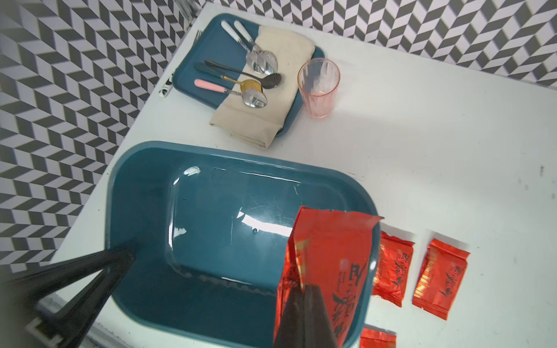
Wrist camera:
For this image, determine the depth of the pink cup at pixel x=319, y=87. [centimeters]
39.3 centimeters

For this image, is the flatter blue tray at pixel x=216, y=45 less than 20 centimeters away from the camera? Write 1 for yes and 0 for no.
0

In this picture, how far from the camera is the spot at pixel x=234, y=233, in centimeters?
24.3 centimeters

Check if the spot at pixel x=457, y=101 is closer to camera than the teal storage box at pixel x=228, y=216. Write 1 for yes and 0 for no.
0

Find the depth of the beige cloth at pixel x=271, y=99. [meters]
0.413 meters

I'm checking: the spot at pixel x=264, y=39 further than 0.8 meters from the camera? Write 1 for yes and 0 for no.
0

